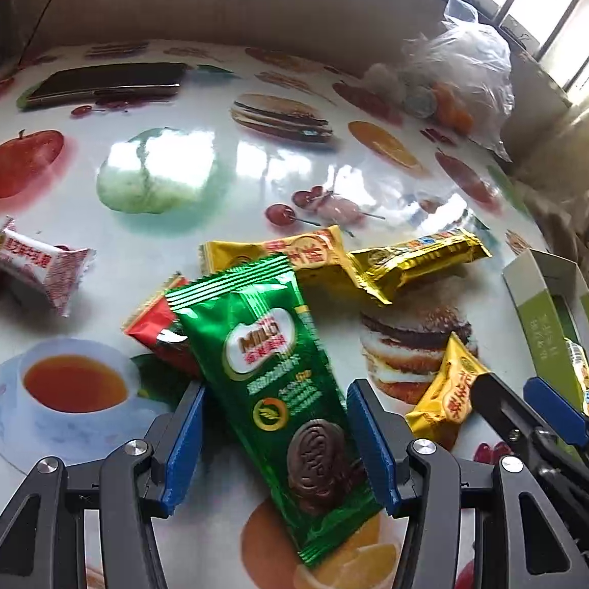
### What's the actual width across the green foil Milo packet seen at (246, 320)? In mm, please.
About 41 mm.

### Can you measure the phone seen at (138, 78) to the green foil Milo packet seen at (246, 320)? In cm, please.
Around 26.8 cm, point to point.

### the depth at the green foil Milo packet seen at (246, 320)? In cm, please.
Somewhere near 11.1 cm.

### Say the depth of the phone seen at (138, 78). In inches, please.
The camera is 8.4 in from the phone seen at (138, 78).

